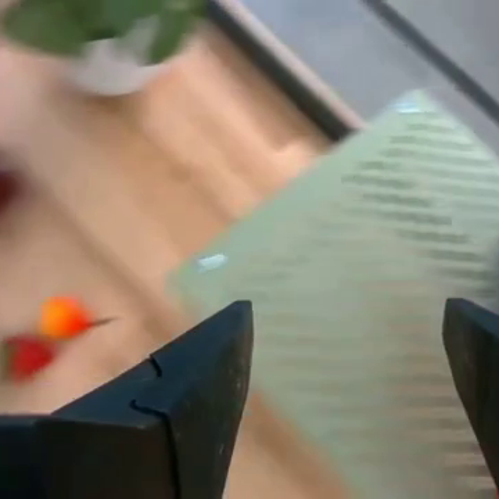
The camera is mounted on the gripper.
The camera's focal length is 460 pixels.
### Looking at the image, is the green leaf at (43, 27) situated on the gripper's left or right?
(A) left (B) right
(A) left

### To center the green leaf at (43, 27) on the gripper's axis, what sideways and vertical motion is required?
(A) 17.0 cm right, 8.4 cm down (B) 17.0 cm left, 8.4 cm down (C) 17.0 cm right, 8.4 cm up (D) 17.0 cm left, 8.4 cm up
(D) 17.0 cm left, 8.4 cm up

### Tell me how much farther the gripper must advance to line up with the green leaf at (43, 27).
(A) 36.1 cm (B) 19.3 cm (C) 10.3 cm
(B) 19.3 cm

